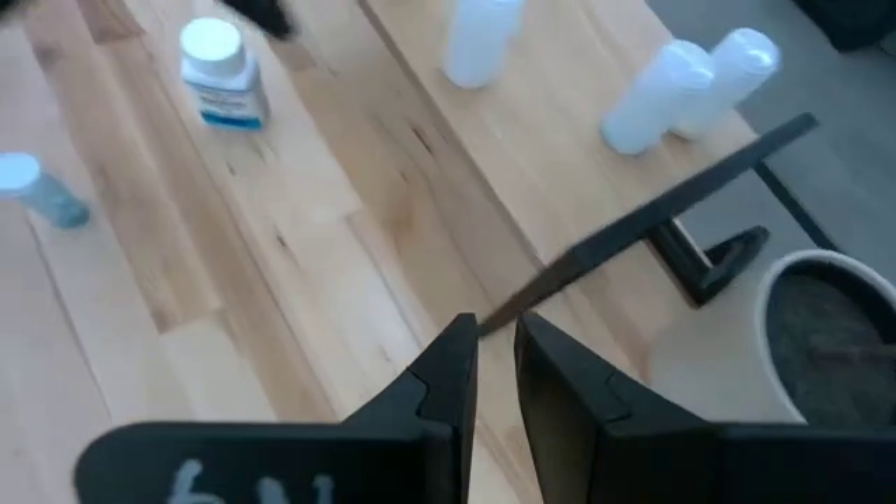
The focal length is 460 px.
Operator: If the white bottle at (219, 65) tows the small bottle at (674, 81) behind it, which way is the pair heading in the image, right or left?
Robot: Left
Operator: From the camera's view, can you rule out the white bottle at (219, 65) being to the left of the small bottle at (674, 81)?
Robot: No
